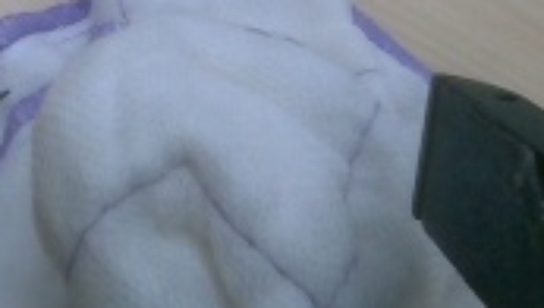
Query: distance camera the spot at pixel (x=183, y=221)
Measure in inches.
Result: 4.1 in.
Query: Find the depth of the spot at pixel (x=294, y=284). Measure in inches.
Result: 4.1 in.
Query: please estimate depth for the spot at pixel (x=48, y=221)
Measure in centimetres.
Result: 10.5 cm.
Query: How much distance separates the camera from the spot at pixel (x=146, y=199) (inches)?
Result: 4.1 in.
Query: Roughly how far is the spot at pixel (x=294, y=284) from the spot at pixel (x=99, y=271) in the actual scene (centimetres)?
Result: 2.9 cm.
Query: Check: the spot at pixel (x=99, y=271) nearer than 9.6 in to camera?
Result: Yes.
